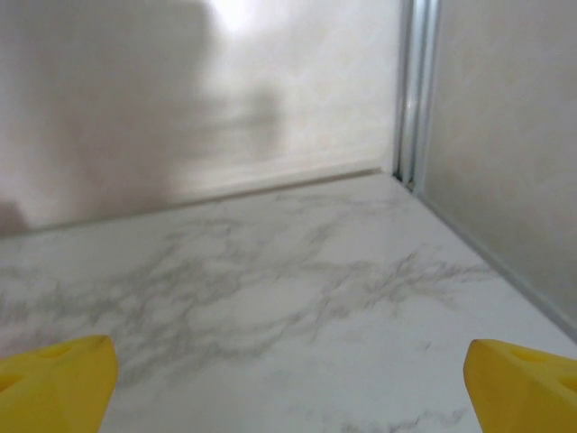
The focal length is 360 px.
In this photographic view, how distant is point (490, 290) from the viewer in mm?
310

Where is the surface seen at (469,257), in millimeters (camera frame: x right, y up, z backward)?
(180, -38, -351)

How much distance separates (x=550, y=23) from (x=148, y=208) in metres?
0.493

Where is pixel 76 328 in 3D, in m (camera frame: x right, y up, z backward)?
(-0.190, -0.098, -0.315)

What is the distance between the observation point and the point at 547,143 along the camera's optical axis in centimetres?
31.2

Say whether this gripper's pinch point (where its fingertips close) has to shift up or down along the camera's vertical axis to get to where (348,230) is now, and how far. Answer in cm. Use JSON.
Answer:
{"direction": "up", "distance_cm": 2.3}

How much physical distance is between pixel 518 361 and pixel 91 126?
489mm

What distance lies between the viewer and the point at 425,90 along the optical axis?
469mm

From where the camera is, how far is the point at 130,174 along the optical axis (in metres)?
0.478

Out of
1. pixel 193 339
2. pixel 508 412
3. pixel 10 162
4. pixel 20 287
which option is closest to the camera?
pixel 508 412

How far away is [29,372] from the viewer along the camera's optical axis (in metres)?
0.070

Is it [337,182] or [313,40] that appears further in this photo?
[337,182]

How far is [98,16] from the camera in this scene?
384 mm

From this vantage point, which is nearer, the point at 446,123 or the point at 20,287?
the point at 20,287

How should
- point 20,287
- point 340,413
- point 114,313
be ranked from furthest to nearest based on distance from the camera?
1. point 20,287
2. point 114,313
3. point 340,413

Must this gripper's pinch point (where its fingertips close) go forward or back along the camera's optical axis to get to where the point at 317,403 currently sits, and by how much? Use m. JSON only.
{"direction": "forward", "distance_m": 0.145}

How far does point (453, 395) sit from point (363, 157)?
1.234ft

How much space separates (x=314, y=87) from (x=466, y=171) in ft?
0.729

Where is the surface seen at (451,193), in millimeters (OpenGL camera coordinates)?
(218, 35, -473)

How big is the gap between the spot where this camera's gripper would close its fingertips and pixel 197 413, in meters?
0.186

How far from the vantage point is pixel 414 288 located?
0.322 m

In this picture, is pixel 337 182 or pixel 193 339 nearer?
pixel 193 339

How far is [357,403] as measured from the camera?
236 millimetres

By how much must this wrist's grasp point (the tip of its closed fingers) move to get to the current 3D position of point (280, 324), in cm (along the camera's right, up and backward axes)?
(-0.7, -5.3, -20.7)

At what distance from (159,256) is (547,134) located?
0.402 m

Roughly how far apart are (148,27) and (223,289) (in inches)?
12.03

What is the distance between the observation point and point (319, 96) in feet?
1.583
